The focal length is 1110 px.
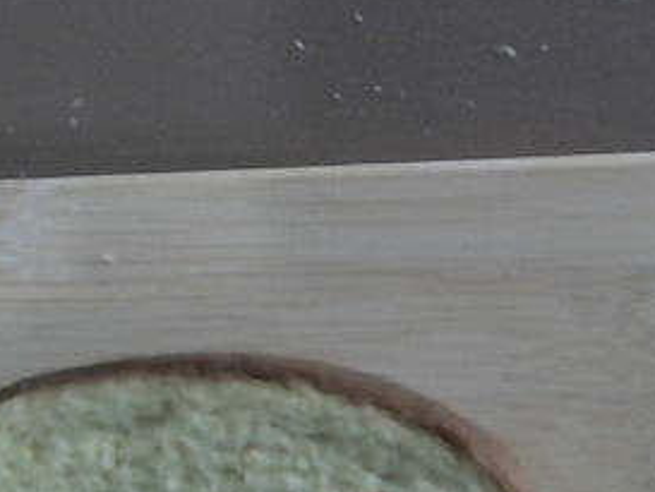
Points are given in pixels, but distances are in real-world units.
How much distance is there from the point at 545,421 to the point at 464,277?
26mm

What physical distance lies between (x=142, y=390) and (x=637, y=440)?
74 millimetres

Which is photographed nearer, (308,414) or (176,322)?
(308,414)

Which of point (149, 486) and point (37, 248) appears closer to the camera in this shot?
point (149, 486)

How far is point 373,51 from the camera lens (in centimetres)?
19.3

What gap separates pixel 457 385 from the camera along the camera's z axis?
0.173 meters

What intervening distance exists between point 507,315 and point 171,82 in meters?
0.075

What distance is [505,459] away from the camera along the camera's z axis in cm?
15.9

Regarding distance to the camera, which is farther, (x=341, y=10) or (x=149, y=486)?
(x=341, y=10)

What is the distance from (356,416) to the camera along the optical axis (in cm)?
15.6

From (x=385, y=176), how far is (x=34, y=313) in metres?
0.064

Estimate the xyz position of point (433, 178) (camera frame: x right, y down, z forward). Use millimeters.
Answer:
(17, -11, 176)

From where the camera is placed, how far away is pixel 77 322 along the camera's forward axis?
0.188m

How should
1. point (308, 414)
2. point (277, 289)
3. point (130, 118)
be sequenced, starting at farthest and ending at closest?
point (130, 118), point (277, 289), point (308, 414)

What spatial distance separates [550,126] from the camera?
185 millimetres

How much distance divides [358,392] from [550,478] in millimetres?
35

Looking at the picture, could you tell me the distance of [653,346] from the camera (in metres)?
0.166

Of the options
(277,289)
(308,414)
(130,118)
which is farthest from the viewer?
(130,118)

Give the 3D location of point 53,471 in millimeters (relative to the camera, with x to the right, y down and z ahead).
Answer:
(-40, 33, 164)

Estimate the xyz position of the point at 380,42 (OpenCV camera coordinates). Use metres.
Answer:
(0.009, -0.035, 0.192)

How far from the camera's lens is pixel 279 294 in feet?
0.592

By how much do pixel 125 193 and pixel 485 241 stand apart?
0.060m

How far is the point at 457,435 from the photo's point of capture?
0.505 feet
